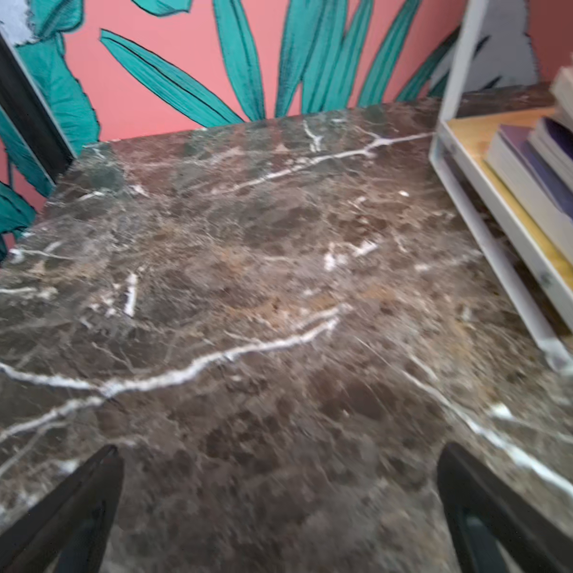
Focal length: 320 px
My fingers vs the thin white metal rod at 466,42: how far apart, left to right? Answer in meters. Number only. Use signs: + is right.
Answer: 0.142
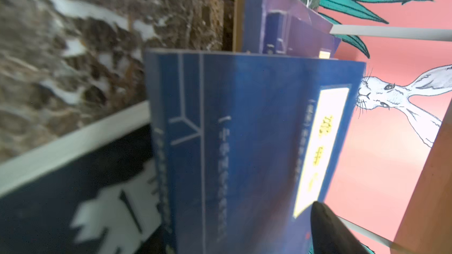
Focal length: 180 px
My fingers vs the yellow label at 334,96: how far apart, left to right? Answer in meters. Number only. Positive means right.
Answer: 0.054
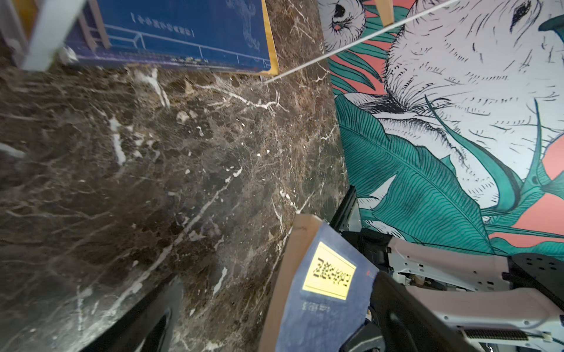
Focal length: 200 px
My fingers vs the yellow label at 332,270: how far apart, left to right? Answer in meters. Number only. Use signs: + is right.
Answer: 0.045
